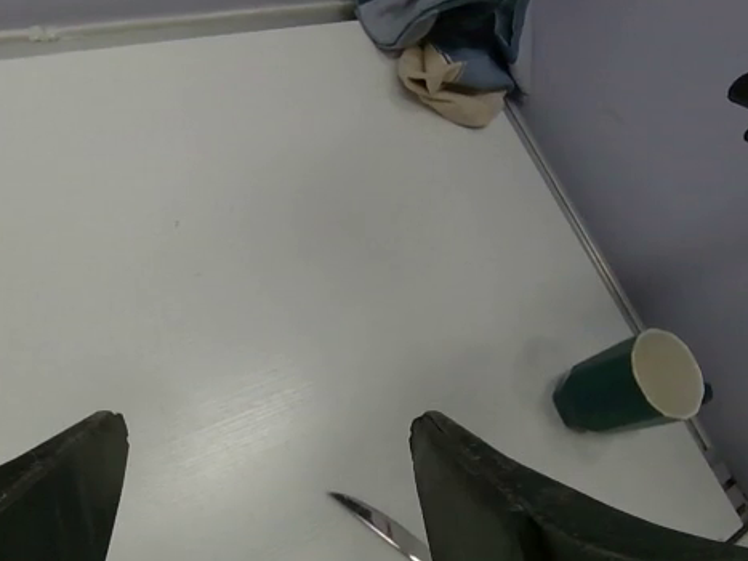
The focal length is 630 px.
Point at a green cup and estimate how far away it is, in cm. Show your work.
Position in the image: (643, 383)
Edges: (566, 424), (695, 360)
Apparent span = sqrt((695 - 566)^2 + (424 - 360)^2) = 144 px
Physical span: about 12.6 cm
Depth = focal length * physical span / apparent span = 630 * 12.6 / 144 = 55.1 cm
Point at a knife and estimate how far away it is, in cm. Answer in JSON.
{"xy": [390, 531], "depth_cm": 52.1}
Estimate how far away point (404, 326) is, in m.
0.591
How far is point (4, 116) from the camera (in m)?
0.520
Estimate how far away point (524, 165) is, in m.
0.733
